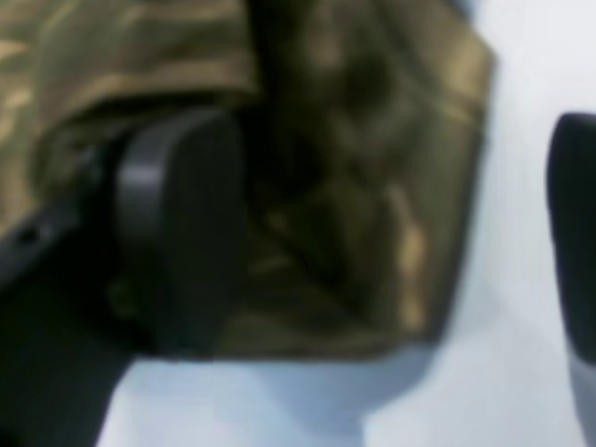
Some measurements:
[request] I want to know how far the spot at pixel (519, 323) is from the camera.
(A) 74 millimeters (B) 140 millimeters
[reply] B
[request] What's the distance from my viewpoint to the spot at pixel (344, 206)?
(A) 165 millimeters (B) 75 millimeters
[reply] A
[request] What's the camera depth reading for the spot at pixel (405, 174)?
(A) 268 millimeters (B) 161 millimeters
[reply] B
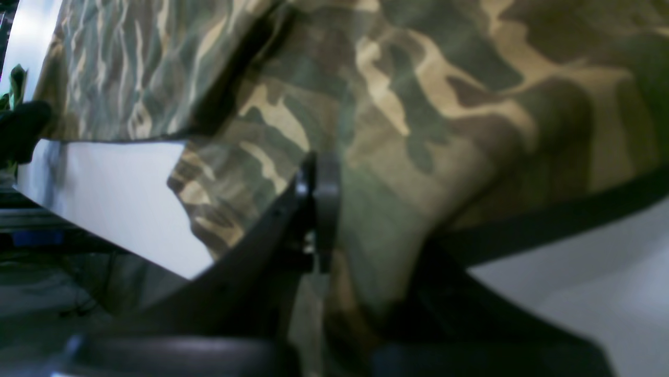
[request] I want to know how far the spot at pixel (534, 330) is from the camera.
(A) 51 millimeters (B) 74 millimeters (C) 107 millimeters (D) 155 millimeters
[reply] A
[request] What's the distance from my viewpoint to the spot at pixel (133, 109)?
(A) 126 millimeters (B) 251 millimeters
[reply] B
[request] What's the camera depth reading for the spot at pixel (119, 353)?
(A) 5 millimeters (B) 39 millimeters (C) 10 millimeters (D) 20 millimeters
[reply] B
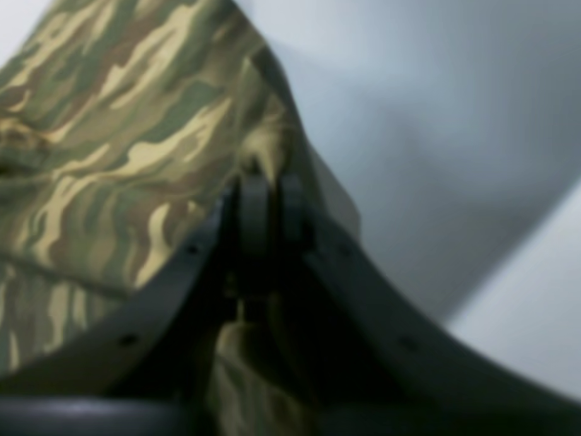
[request] I want to know how far the spot at pixel (556, 221) is from the camera.
(A) 137 millimeters (B) 80 millimeters
[reply] A
[request] What's the distance from my viewpoint to the spot at pixel (409, 103)?
(A) 84 millimeters (B) 554 millimeters (C) 296 millimeters (D) 158 millimeters
[reply] D
[request] What's the camera depth reading for the spot at pixel (380, 67)?
(A) 164 millimeters (B) 323 millimeters (C) 636 millimeters
[reply] A
